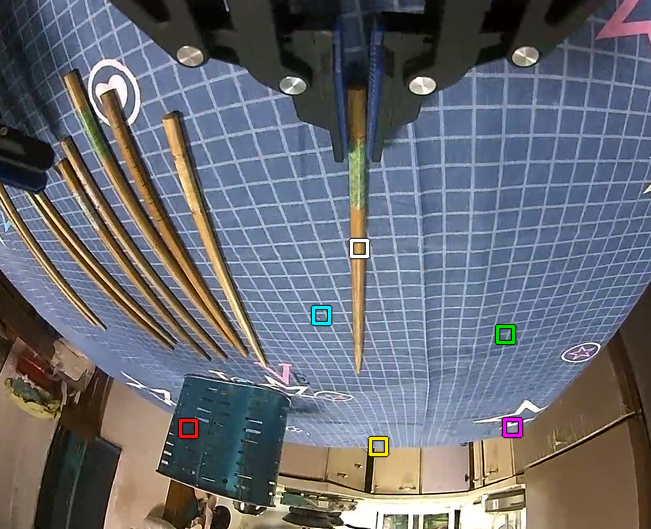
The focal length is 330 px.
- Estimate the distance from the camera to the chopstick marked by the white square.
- 0.164 m
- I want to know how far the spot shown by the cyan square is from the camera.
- 0.222 m
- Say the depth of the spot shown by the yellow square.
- 0.564 m
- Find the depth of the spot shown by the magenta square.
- 0.443 m
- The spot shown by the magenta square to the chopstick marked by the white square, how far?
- 0.495 m
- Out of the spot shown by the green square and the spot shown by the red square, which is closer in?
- the spot shown by the green square
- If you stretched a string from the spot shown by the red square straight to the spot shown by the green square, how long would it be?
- 0.349 m
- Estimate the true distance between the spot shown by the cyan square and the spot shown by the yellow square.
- 0.477 m
